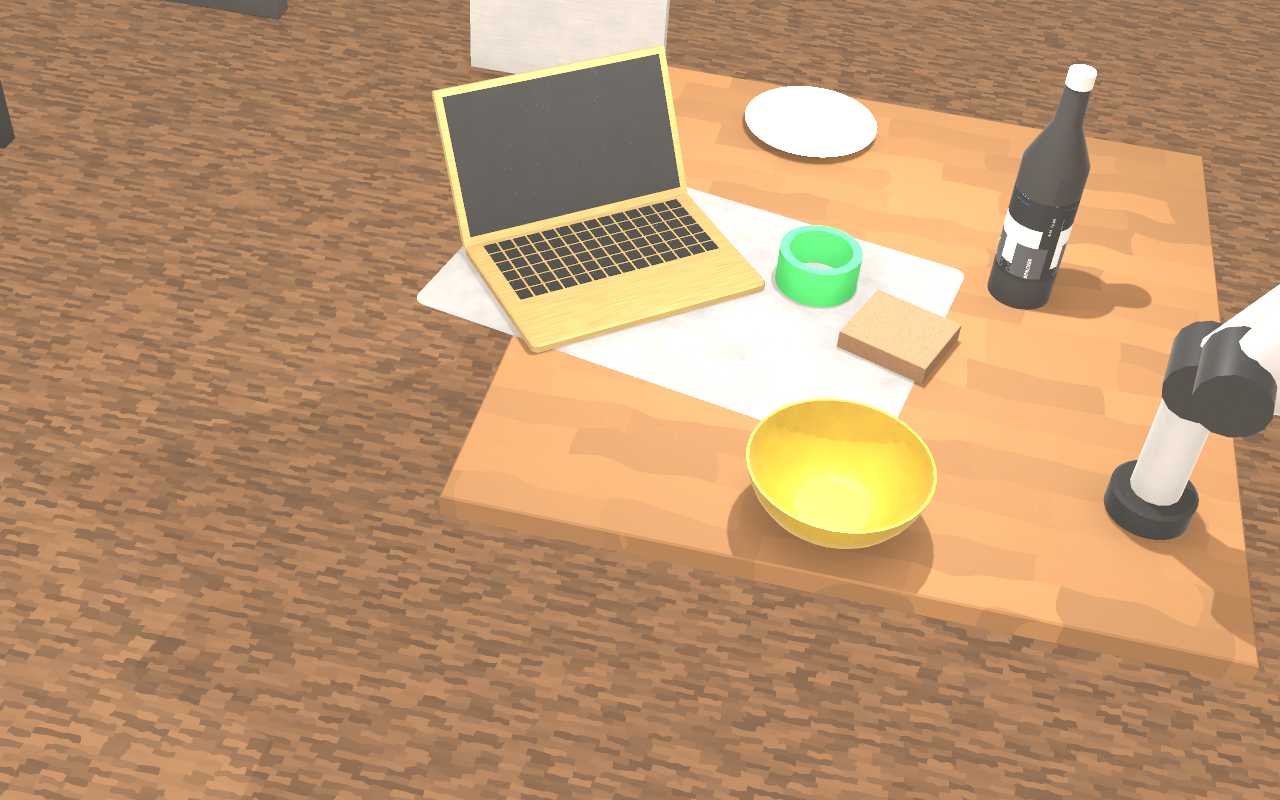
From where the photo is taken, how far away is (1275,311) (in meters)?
1.284

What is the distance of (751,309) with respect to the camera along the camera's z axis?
69.21 inches

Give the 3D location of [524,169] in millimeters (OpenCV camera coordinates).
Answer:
(-140, -279, 1807)

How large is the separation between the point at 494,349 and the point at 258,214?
612 mm

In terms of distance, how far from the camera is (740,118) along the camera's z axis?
6.798ft

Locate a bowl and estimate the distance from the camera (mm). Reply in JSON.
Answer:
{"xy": [840, 472], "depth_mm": 1555}

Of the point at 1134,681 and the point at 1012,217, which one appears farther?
the point at 1134,681

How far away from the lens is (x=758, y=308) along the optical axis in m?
1.760

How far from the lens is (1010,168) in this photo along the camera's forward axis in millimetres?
2020

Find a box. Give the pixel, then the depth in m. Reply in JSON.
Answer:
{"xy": [899, 336], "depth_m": 1.700}

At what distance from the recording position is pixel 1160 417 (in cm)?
145.8

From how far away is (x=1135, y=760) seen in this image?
82.54 inches

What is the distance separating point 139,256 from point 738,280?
4.830 ft

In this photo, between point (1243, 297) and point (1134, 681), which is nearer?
point (1134, 681)

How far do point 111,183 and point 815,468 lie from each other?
1937 millimetres

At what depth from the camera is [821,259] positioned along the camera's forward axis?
1.829 m

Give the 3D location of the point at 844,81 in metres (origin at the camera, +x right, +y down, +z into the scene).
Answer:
(0.471, -0.733, 3.440)

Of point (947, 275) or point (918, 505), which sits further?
point (947, 275)

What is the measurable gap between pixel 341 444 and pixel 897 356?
1116mm
